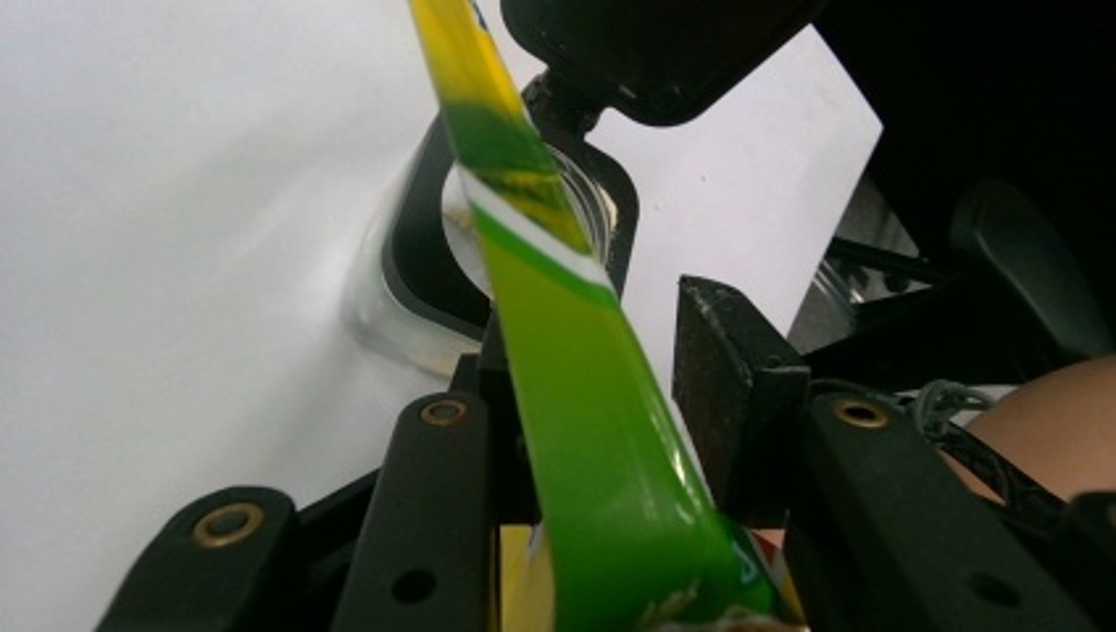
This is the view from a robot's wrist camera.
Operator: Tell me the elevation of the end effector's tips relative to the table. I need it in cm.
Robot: 13.7 cm
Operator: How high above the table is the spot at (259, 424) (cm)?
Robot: 0.0 cm
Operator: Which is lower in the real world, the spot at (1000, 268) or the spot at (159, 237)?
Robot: the spot at (159, 237)
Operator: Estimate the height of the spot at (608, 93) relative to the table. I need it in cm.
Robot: 9.1 cm
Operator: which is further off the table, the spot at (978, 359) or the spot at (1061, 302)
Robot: the spot at (1061, 302)
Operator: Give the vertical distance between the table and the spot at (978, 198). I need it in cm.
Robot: 6.1 cm
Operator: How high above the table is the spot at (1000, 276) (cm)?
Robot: 6.7 cm
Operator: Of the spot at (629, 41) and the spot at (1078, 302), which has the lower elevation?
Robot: the spot at (1078, 302)
